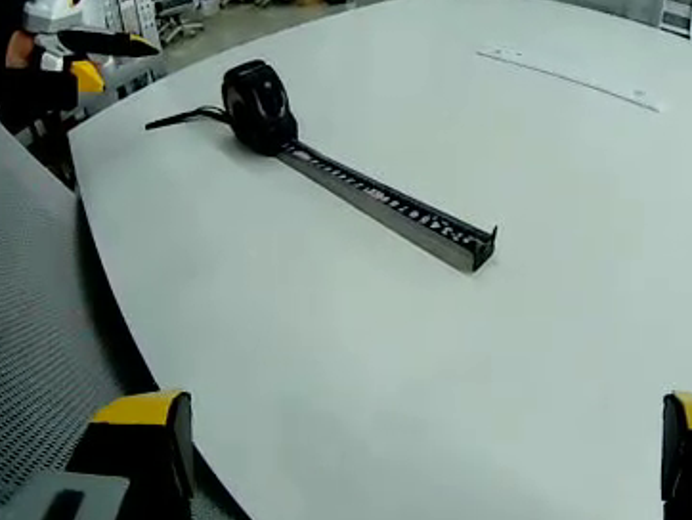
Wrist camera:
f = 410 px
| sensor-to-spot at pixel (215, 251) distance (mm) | 318 |
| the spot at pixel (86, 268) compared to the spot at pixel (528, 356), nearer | spot at pixel (528, 356) |
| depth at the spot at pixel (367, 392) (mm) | 220 |
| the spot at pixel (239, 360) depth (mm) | 246 |
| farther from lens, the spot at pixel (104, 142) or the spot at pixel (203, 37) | spot at pixel (203, 37) |
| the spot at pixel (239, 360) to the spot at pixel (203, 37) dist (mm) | 4513 |
